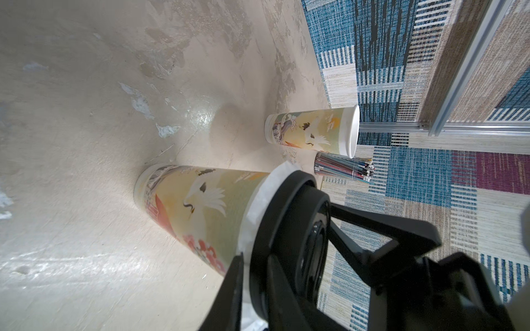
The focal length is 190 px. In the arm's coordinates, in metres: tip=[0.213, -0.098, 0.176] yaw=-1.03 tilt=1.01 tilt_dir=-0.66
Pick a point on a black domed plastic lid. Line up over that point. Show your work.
Black domed plastic lid: pixel (276, 226)
Spot straight below the gripper: (217, 246)
Offset right in the image ≈ 0.006 m
Offset up in the image ≈ 0.020 m
Image right, in the arm's axes = (cos(yaw), sin(yaw)) = (cos(-1.03), sin(-1.03)) = (0.515, -0.857)
Image up, in the arm's axes = (-sin(yaw), cos(yaw)) = (0.857, 0.515)
Move = offset right × image right + offset up × image up = 0.006 × (0.515, -0.857) + 0.020 × (0.857, 0.515) = (0.020, 0.005) m
Target = tip + move = (0.213, -0.098) + (0.020, 0.005) = (0.233, -0.093) m
Length of the move = √(0.020² + 0.005²) = 0.021 m
Lined up already (within 0.02 m)? 0.021 ≥ 0.02, so no
